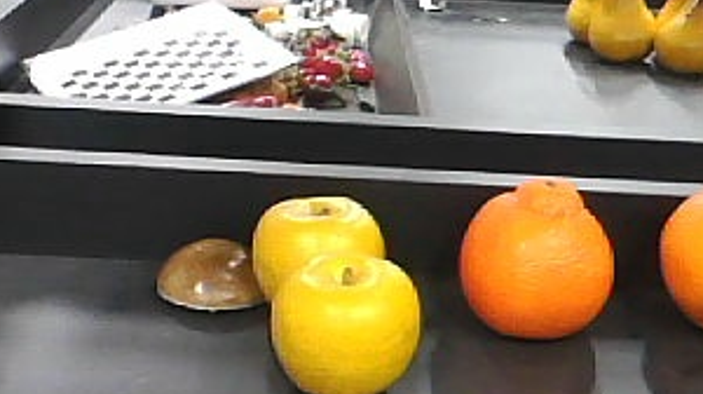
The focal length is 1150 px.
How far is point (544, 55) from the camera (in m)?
1.319
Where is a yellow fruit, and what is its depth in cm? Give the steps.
Pixel: (347, 317)
Endpoints: (272, 328), (420, 328)
Span in pixels = 420 - 272 = 148 px
Physical span ≈ 8.2 cm
Distance = focal length · physical span / span in pixels = 1150 · 8.2 / 148 = 63.7 cm
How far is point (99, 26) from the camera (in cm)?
129.1
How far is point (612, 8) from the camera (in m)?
1.284
